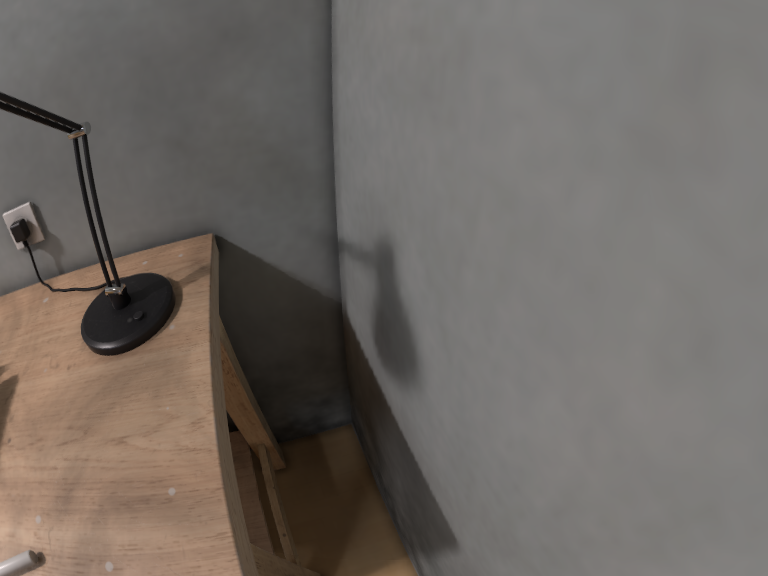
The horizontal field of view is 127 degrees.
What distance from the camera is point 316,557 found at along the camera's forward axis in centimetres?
84.4

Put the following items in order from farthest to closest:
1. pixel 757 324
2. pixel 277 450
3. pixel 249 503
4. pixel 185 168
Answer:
pixel 277 450
pixel 249 503
pixel 185 168
pixel 757 324

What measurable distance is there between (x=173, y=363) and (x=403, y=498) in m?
0.623

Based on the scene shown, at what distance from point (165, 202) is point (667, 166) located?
0.678 m

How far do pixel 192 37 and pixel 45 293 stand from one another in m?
0.548

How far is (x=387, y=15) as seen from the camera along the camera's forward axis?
0.285m

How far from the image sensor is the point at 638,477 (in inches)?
5.41

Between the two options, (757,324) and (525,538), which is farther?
(525,538)

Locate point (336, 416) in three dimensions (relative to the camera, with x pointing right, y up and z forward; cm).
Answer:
(-17.0, -46.1, 117.7)

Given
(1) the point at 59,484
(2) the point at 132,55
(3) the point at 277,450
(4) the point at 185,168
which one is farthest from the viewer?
(3) the point at 277,450

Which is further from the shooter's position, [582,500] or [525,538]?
[525,538]

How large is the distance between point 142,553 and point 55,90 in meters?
0.659

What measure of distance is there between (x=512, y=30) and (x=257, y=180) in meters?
0.528

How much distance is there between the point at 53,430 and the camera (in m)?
0.263

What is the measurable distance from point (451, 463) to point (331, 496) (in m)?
0.824

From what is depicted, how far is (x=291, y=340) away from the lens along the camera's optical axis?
2.833 ft

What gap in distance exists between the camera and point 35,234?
420mm

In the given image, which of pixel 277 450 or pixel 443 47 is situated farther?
pixel 277 450

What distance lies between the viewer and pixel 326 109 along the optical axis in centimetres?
55.1

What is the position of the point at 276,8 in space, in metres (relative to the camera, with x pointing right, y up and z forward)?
(-0.170, 0.443, 0.405)

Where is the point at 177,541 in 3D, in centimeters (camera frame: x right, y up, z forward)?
(-18.5, -22.7, 21.3)

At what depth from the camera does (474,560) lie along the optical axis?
15.09 inches

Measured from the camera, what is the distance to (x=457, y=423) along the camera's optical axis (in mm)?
360
